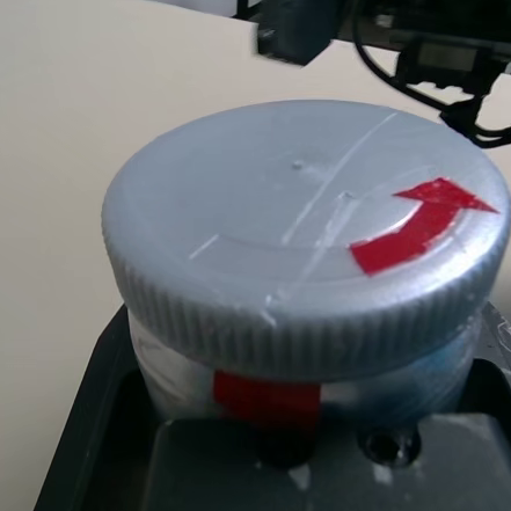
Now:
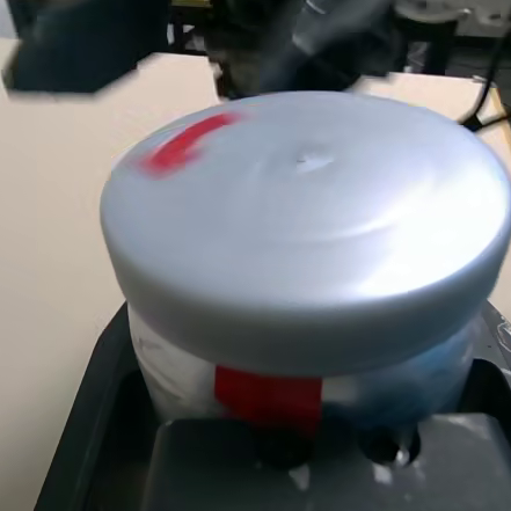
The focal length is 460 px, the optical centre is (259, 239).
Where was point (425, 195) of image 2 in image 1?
moved
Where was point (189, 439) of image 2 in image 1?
on the gripper
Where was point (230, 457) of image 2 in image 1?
on the gripper
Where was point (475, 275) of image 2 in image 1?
on the gripper
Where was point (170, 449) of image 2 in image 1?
on the gripper
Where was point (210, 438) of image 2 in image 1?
on the gripper
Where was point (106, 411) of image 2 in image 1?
on the gripper
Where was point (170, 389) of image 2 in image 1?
on the gripper
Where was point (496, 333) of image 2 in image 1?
on the gripper
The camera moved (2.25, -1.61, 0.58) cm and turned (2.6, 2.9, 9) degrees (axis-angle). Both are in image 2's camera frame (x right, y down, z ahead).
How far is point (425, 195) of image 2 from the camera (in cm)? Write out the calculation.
Match in image 1: it moved, so can't triangulate
Estimated depth ≈ 6.3 cm
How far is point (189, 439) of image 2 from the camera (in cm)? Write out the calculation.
Match in image 1: it moves with the camera, so can't triangulate
Estimated depth ≈ 6.2 cm
